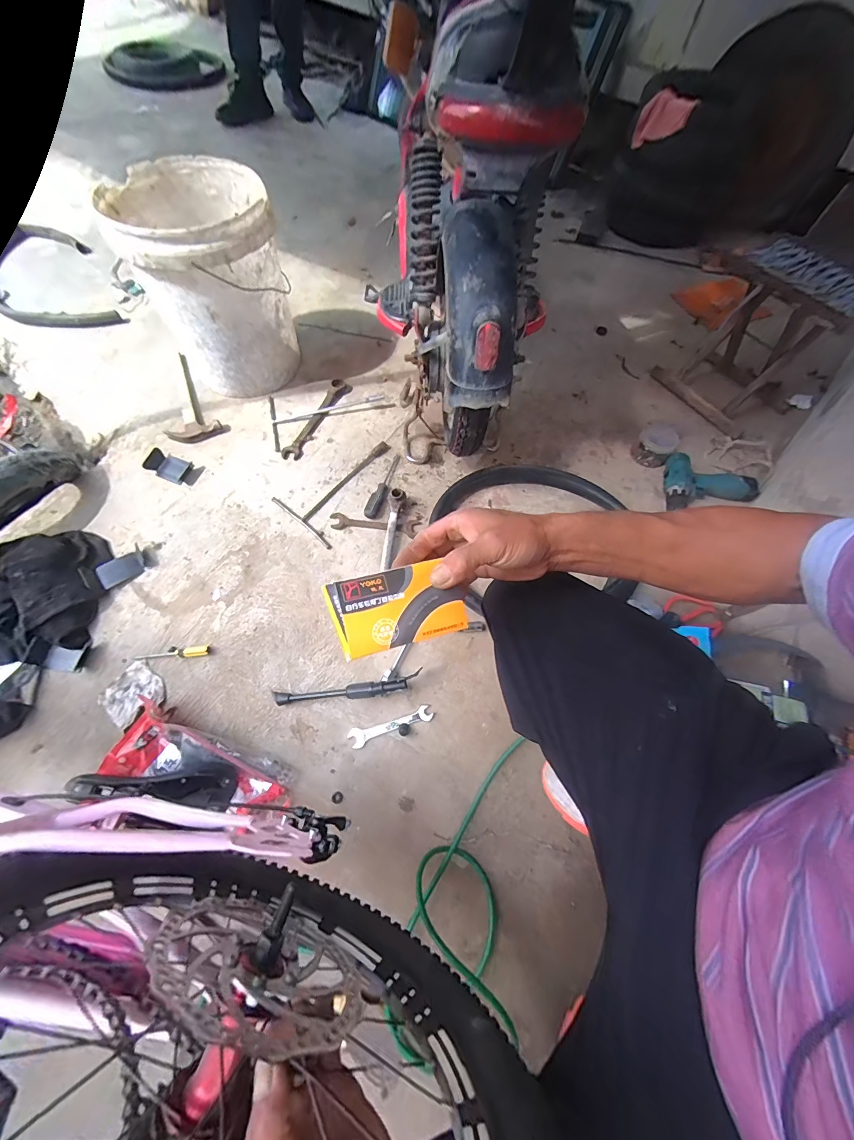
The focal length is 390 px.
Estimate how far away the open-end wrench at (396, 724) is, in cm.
69.1
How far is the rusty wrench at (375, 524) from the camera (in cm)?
83.7
